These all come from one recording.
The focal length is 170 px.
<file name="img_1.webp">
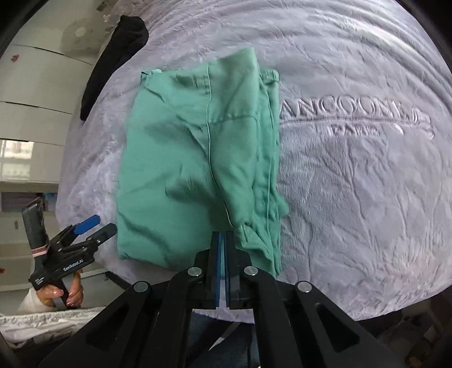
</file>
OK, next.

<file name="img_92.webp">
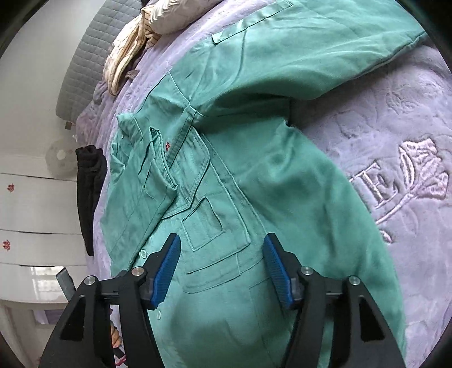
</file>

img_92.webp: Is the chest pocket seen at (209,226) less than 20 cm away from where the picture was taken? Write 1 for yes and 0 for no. 1
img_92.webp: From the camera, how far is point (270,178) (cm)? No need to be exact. 12
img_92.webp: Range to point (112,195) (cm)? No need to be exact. 35
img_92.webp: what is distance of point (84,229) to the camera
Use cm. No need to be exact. 54
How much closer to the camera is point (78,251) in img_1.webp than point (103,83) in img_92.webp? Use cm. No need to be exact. 62
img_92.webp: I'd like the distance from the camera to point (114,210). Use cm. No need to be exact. 34
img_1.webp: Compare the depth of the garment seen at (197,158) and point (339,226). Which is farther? garment seen at (197,158)
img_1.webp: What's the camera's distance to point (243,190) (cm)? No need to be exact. 13
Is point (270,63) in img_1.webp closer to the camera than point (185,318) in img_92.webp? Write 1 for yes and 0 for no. 0
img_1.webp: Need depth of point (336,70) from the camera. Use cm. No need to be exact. 14
